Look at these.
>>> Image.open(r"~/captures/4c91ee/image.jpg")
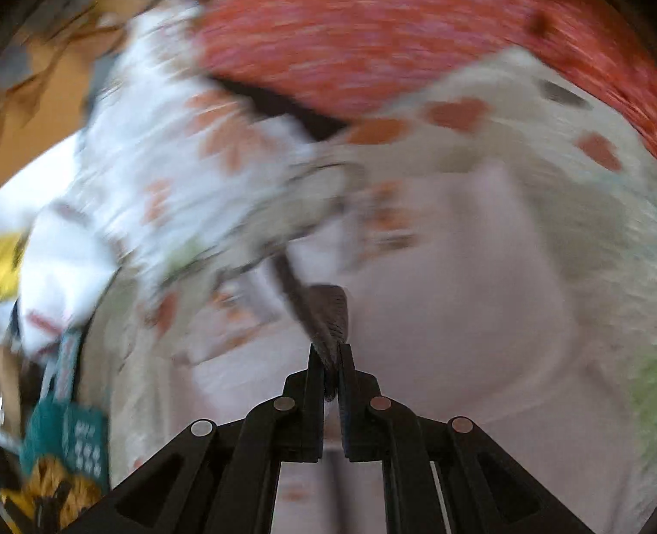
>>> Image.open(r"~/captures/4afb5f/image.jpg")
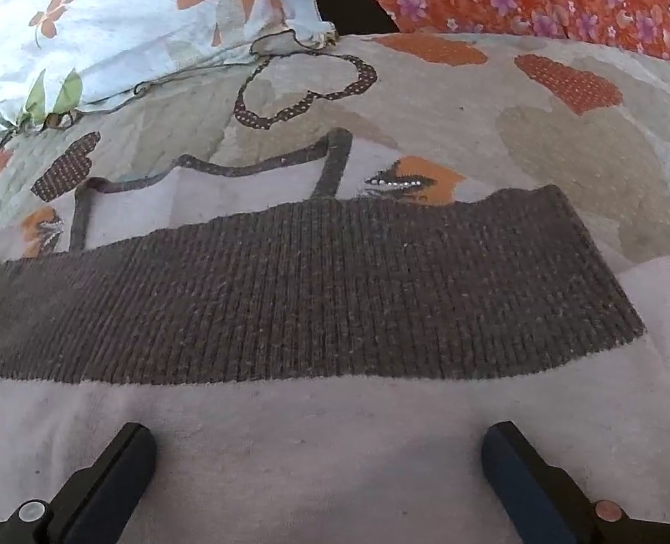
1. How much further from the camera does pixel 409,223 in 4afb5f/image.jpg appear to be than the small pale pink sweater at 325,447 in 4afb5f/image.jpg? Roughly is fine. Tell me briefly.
5 cm, approximately.
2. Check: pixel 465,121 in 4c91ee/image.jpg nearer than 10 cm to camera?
No
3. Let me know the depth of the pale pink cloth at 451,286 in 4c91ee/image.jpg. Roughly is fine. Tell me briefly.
Maybe 18 cm.
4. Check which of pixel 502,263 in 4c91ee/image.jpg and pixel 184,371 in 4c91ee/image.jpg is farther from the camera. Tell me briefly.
It would be pixel 184,371 in 4c91ee/image.jpg.
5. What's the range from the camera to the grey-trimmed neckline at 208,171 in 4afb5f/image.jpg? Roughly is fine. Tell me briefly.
It's roughly 19 cm from the lens.
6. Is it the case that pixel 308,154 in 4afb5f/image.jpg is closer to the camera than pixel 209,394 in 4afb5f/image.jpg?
No
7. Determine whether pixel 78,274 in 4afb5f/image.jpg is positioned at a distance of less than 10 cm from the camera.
No
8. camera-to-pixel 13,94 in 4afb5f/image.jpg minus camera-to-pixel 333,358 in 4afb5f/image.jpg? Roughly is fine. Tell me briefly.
Looks like 18 cm.
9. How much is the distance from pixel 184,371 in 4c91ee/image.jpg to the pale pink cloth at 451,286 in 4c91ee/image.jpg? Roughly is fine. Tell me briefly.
Somewhere around 35 cm.
